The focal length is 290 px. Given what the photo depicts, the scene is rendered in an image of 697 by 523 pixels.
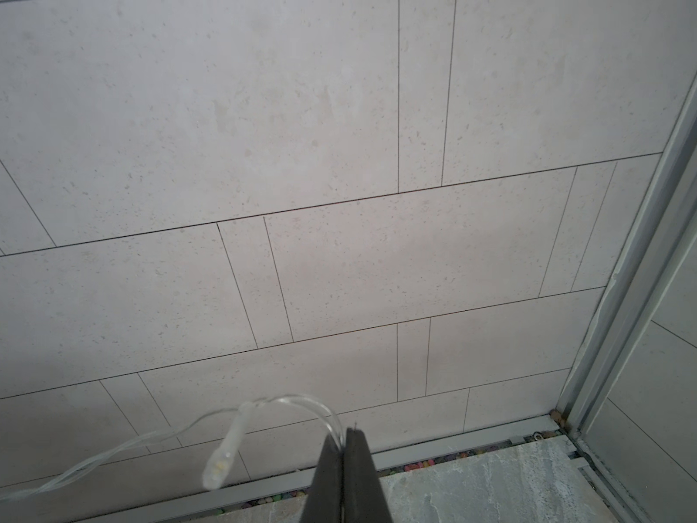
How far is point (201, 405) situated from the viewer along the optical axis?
313mm

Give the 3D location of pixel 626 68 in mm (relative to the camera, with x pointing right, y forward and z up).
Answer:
(215, 235, 139)

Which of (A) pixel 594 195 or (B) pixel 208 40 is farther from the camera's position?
(A) pixel 594 195

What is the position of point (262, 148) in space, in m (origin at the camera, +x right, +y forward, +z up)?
(-0.063, 0.217, 0.076)

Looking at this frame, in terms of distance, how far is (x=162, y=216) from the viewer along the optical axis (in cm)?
22.4

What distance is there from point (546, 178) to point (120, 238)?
363 millimetres

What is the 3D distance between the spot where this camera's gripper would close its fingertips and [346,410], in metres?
0.292

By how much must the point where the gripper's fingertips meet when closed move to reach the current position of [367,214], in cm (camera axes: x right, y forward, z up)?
(1.6, 16.2, 9.2)

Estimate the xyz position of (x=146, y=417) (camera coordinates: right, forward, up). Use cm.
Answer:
(-21.8, 30.7, -15.7)

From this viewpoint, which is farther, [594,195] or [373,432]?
[373,432]

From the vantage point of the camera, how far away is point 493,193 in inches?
10.65

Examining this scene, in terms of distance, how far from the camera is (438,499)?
0.338 m

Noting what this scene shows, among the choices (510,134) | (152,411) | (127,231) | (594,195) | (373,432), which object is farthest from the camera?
(373,432)

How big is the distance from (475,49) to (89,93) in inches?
10.18

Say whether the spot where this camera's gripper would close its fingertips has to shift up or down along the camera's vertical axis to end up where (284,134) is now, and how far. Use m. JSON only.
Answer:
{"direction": "up", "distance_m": 0.140}

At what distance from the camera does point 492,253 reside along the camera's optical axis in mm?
297

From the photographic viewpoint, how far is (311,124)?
21.7cm

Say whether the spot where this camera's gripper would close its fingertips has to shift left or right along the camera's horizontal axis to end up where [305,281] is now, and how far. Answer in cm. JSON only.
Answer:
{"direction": "left", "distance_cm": 4.0}

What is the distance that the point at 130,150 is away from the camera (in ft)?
0.661

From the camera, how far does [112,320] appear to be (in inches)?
9.91

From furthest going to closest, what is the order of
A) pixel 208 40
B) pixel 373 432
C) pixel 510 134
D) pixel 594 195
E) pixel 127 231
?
pixel 373 432, pixel 594 195, pixel 510 134, pixel 127 231, pixel 208 40

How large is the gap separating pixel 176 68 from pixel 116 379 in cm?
26.8

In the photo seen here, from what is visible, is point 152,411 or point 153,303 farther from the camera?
point 152,411

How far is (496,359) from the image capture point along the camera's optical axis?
1.186ft

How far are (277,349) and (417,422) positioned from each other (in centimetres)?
22.6

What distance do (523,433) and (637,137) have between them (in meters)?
0.350
